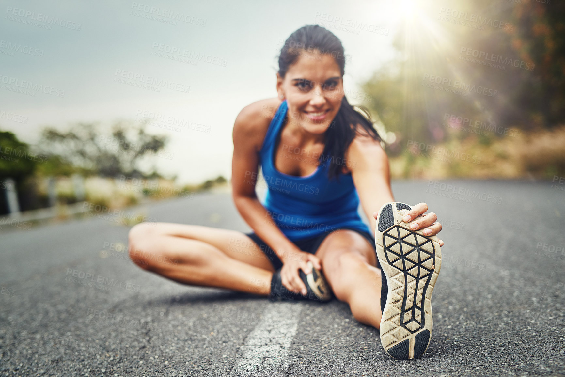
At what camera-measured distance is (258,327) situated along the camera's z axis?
1.63 meters

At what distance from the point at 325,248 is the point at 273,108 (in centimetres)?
82

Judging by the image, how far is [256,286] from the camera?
6.46 feet

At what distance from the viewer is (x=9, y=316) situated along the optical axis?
7.01ft

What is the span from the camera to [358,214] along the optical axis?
222 centimetres

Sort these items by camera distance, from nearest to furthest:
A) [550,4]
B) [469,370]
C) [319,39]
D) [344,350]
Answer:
[469,370], [344,350], [319,39], [550,4]

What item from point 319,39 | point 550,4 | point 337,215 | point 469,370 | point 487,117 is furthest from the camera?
point 487,117

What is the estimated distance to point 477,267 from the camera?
7.78 feet

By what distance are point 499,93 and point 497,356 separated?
11.8 m

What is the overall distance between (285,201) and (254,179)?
233mm

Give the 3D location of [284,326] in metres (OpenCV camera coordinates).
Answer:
(0.01, 0.61, 1.61)

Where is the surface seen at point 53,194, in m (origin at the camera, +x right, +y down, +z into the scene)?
(-5.97, 0.16, 9.40)

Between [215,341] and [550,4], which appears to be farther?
[550,4]

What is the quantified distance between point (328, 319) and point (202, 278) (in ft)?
2.49

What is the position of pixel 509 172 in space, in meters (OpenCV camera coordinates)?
(5.42, -0.37, 8.64)

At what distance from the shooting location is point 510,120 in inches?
428

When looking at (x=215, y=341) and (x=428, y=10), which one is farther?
(x=428, y=10)

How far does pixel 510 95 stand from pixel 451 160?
2433mm

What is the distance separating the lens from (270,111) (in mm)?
2021

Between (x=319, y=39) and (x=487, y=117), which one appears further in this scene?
(x=487, y=117)

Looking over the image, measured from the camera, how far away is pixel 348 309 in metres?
1.69

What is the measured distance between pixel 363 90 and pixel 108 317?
16.3 metres

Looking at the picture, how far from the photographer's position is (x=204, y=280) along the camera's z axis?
2012 mm
